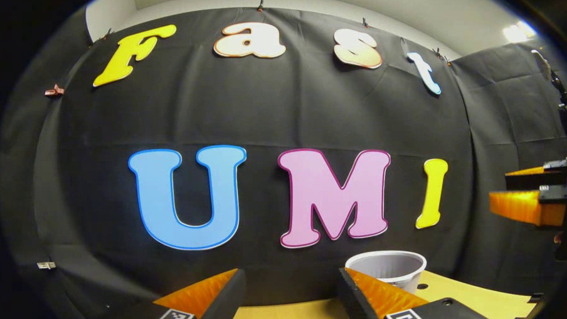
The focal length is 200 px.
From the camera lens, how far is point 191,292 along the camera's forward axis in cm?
8.7

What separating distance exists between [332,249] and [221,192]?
0.344 meters

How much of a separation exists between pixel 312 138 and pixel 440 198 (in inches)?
22.01

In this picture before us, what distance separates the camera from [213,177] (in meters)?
0.448

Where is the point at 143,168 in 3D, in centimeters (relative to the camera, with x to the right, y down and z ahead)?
(-35.2, 1.4, 41.5)

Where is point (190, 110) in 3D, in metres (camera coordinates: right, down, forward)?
(-0.238, -0.148, 0.467)

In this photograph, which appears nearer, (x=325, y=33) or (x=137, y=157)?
(x=137, y=157)

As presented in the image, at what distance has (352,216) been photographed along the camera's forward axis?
493mm

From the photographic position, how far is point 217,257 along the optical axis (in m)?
0.437

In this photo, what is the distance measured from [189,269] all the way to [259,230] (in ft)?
0.804

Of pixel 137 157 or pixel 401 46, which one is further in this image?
pixel 401 46

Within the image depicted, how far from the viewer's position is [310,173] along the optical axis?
481 millimetres

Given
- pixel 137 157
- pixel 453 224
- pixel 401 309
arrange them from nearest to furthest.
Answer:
pixel 401 309
pixel 137 157
pixel 453 224

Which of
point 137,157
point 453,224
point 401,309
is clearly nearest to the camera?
point 401,309

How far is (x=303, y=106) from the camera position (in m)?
0.513

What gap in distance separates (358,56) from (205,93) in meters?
0.537

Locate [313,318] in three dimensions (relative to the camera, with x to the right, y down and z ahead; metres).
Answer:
(0.089, 0.567, 0.437)

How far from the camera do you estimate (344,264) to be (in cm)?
49.7

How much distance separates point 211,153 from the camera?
17.89 inches

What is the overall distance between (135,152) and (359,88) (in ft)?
2.211

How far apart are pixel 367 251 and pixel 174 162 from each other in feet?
1.984

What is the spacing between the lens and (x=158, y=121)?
44.6 centimetres

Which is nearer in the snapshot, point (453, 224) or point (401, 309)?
point (401, 309)
